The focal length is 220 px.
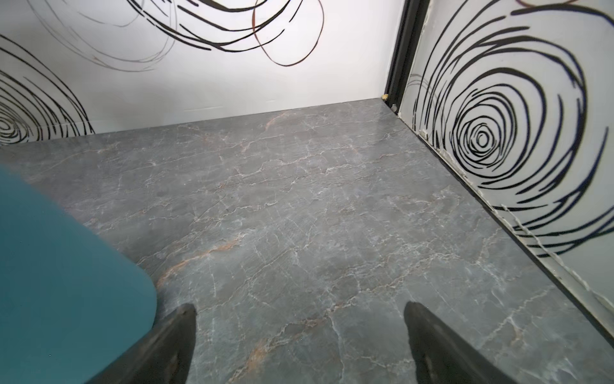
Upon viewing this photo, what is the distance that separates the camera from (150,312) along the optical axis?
168 millimetres

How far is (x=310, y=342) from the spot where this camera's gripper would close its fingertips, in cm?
8.9

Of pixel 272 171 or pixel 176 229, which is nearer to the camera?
pixel 176 229

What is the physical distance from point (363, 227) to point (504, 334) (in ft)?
0.416

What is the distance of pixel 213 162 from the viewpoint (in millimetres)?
321

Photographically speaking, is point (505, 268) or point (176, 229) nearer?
point (505, 268)

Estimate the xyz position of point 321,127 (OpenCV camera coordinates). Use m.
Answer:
(0.036, -0.102, 0.371)

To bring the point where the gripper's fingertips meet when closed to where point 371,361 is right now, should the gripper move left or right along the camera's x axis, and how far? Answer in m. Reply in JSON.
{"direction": "right", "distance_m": 0.050}

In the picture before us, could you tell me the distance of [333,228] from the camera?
0.232m

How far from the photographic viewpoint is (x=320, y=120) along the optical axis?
1.278 feet

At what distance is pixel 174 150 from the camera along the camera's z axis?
34.7 cm

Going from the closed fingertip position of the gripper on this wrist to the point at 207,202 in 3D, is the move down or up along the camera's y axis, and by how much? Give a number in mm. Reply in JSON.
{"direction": "up", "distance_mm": 37}

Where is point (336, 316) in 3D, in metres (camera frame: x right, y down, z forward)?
(0.029, 0.095, 0.174)

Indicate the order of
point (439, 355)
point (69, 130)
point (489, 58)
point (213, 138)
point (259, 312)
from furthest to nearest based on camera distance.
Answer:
point (69, 130), point (213, 138), point (489, 58), point (259, 312), point (439, 355)

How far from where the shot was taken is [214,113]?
0.445 meters

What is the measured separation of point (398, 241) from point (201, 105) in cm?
42.1

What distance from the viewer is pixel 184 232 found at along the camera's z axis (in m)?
0.237

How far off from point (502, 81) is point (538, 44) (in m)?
0.043

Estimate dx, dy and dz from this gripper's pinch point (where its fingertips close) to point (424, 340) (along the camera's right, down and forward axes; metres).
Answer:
(0.047, 0.002, -0.014)

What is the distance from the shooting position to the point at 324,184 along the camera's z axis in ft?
0.913

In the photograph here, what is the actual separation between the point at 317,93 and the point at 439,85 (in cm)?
21.8

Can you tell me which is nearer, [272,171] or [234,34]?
[272,171]

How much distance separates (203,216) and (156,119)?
0.303 meters

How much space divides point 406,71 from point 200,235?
453 millimetres

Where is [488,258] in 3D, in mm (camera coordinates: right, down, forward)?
(176, 59, 200)

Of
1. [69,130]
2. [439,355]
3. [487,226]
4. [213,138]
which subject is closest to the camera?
[439,355]

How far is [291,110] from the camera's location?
16.59 inches
